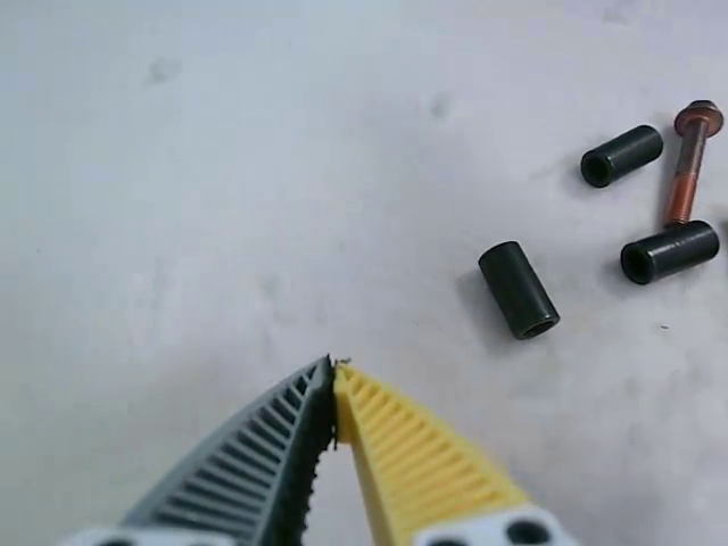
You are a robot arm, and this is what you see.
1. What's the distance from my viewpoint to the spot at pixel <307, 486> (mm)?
around 96mm
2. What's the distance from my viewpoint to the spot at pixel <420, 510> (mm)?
around 81mm
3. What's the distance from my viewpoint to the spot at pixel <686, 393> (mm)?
around 187mm
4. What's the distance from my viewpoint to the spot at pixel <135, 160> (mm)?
around 232mm
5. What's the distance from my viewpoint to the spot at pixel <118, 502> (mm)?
around 159mm
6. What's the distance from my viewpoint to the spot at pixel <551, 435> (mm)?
around 177mm
